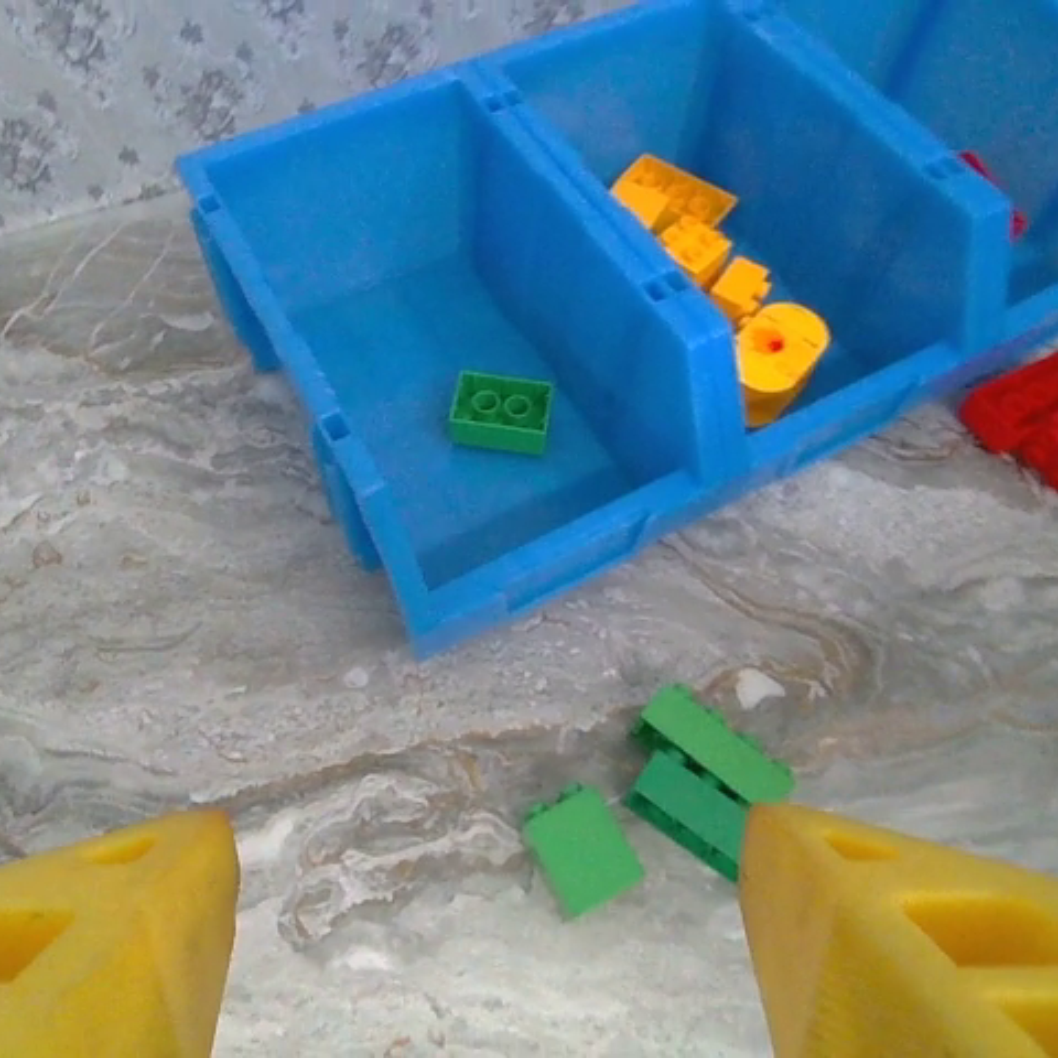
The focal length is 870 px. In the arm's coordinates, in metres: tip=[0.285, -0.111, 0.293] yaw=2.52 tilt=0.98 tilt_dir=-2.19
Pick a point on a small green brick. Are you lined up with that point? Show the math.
Small green brick: pixel (679, 803)
Going straight down, the gripper lands at: (485, 989)
Gap right in the picture ~ 0.076 m
Gap up in the picture ~ 0.063 m
Picture right, in the arm's axes = (cos(yaw), sin(yaw)) = (cos(2.52), sin(2.52)) = (-0.813, 0.582)
Picture up, in the arm's axes = (-sin(yaw), cos(yaw)) = (-0.582, -0.813)
Move = gap right * picture right + gap up * picture up = 0.076 * (-0.813, 0.582) + 0.063 * (-0.582, -0.813) = (-0.098, -0.007) m
New position = tip + move = (0.285, -0.111) + (-0.098, -0.007) = (0.187, -0.118) m
Distance to move = sqrt((-0.098)**2 + (-0.007)**2) = 0.098 m
Lined up (within 0.02 m)? 0.098 >= 0.02, so no
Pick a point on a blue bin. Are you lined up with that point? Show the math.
Blue bin: pixel (415, 232)
Going straight down, the gripper lands at: (485, 989)
Gap right in the picture ~ -0.038 m
Gap up in the picture ~ 0.373 m
Picture right, in the arm's axes = (cos(yaw), sin(yaw)) = (cos(2.52), sin(2.52)) = (-0.813, 0.582)
Picture up, in the arm's axes = (-sin(yaw), cos(yaw)) = (-0.582, -0.813)
Move = gap right * picture right + gap up * picture up = -0.038 * (-0.813, 0.582) + 0.373 * (-0.582, -0.813) = (-0.186, -0.325) m
New position = tip + move = (0.285, -0.111) + (-0.186, -0.325) = (0.099, -0.436) m
Distance to move = sqrt((-0.186)**2 + (-0.325)**2) = 0.374 m
Lined up (within 0.02 m)? 0.374 >= 0.02, so no
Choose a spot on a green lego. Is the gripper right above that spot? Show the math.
Green lego: pixel (574, 836)
Going straight down, the gripper lands at: (485, 989)
Gap right in the picture ~ 0.034 m
Gap up in the picture ~ 0.050 m
Picture right, in the arm's axes = (cos(yaw), sin(yaw)) = (cos(2.52), sin(2.52)) = (-0.813, 0.582)
Picture up, in the arm's axes = (-sin(yaw), cos(yaw)) = (-0.582, -0.813)
Move = gap right * picture right + gap up * picture up = 0.034 * (-0.813, 0.582) + 0.050 * (-0.582, -0.813) = (-0.057, -0.021) m
New position = tip + move = (0.285, -0.111) + (-0.057, -0.021) = (0.228, -0.132) m
Distance to move = sqrt((-0.057)**2 + (-0.021)**2) = 0.061 m
Lined up (within 0.02 m)? 0.061 >= 0.02, so no
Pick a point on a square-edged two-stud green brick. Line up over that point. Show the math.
Square-edged two-stud green brick: pixel (499, 413)
Going straight down, the gripper lands at: (485, 989)
Gap right in the picture ~ 0.007 m
Gap up in the picture ~ 0.257 m
Picture right, in the arm's axes = (cos(yaw), sin(yaw)) = (cos(2.52), sin(2.52)) = (-0.813, 0.582)
Picture up, in the arm's axes = (-sin(yaw), cos(yaw)) = (-0.582, -0.813)
Move = gap right * picture right + gap up * picture up = 0.007 * (-0.813, 0.582) + 0.257 * (-0.582, -0.813) = (-0.155, -0.205) m
New position = tip + move = (0.285, -0.111) + (-0.155, -0.205) = (0.130, -0.316) m
Distance to move = sqrt((-0.155)**2 + (-0.205)**2) = 0.257 m
Already lined up (within 0.02 m)? 0.257 >= 0.02, so no
